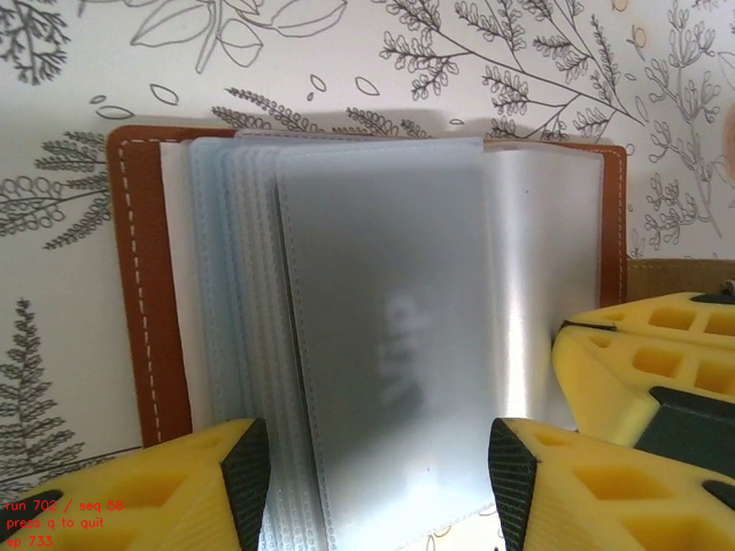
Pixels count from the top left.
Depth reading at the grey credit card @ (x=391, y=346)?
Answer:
10.4 cm
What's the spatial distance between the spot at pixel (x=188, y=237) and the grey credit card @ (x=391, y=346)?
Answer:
5.0 cm
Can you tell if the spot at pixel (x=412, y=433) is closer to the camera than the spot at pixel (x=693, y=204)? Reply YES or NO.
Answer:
YES
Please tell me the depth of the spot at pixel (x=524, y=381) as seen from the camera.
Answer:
12.9 cm
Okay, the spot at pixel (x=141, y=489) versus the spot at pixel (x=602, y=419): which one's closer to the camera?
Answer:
the spot at pixel (x=141, y=489)
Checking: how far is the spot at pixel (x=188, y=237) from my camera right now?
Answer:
8.9 cm
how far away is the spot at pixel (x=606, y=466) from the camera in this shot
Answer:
7.0 cm
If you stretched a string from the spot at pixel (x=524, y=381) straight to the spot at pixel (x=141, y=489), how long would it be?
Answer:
10.0 cm
